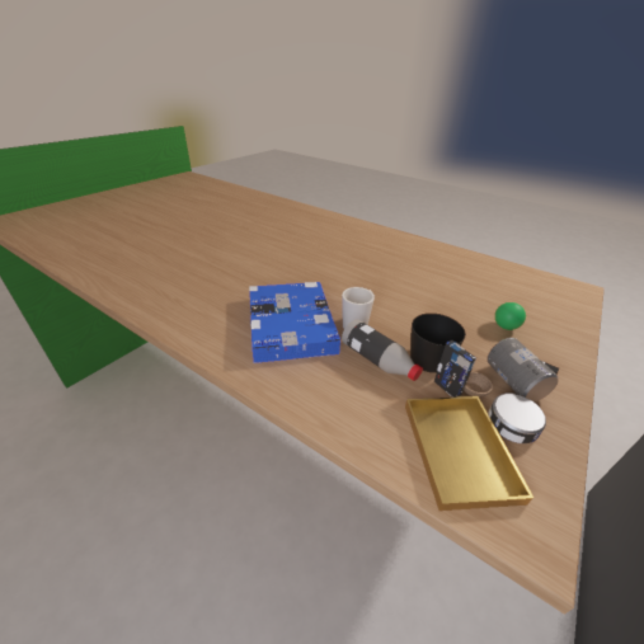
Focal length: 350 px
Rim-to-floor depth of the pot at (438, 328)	7.6 cm
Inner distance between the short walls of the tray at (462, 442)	17.9 cm
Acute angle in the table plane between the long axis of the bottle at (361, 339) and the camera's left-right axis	47 deg
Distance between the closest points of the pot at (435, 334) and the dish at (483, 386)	3.4 cm
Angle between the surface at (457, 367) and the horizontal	90 deg
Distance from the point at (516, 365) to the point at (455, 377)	12.1 cm
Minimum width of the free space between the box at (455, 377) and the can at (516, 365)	9.0 cm
